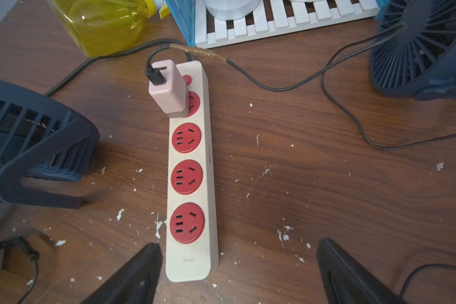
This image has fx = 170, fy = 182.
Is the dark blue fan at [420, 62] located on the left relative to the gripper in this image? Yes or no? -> no
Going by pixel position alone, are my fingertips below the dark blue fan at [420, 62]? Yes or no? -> Yes.
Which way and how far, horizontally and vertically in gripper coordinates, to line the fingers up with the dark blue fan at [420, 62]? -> The alignment correction needed for the dark blue fan at [420, 62] in the gripper's own frame is 0.17 m to the right and 0.09 m up.
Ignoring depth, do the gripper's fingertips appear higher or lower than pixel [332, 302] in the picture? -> In the picture, the gripper's fingertips appear higher than pixel [332, 302].
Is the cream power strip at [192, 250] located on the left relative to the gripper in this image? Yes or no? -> yes
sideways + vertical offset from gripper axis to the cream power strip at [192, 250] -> You'd move 0.04 m to the left and 0.06 m down.
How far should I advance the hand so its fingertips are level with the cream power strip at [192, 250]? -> About 0.04 m.
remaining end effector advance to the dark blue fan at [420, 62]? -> It's 0.11 m.
